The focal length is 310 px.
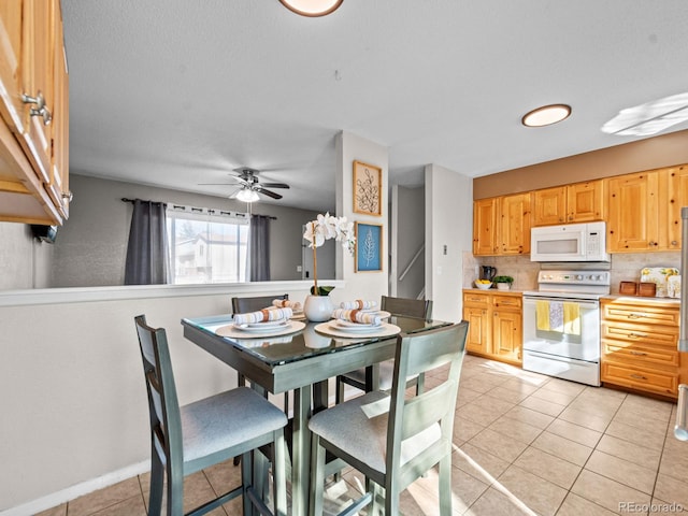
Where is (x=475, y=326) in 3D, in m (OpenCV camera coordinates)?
(1.71, 0.88, 4.05)

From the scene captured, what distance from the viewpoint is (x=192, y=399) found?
1.99 m

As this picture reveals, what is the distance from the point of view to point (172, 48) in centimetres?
176

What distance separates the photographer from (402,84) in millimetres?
2100

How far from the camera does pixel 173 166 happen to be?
3875 mm

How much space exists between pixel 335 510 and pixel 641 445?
209cm

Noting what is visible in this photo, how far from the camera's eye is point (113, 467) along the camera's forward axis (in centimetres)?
173

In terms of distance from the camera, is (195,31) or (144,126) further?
(144,126)

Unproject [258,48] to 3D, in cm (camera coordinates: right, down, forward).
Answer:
(-48, -118, 176)

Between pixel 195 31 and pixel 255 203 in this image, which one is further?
pixel 255 203

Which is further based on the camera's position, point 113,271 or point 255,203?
point 255,203

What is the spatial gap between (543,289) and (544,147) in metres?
1.67

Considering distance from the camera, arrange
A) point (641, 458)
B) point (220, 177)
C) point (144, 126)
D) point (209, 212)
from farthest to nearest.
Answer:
1. point (209, 212)
2. point (220, 177)
3. point (144, 126)
4. point (641, 458)

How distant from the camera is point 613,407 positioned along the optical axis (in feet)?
8.63

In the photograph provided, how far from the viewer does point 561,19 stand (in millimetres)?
1552

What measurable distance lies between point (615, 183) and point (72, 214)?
650 cm

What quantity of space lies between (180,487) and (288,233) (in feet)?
18.5

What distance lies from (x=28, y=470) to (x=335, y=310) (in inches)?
66.2

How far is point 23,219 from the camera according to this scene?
4.03 ft

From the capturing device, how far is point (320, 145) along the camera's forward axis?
3.21 meters

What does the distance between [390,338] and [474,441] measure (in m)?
1.43

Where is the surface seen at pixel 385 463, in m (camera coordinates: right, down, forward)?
(0.13, 0.66, 1.00)

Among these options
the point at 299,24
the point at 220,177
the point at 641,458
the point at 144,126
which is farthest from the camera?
the point at 220,177
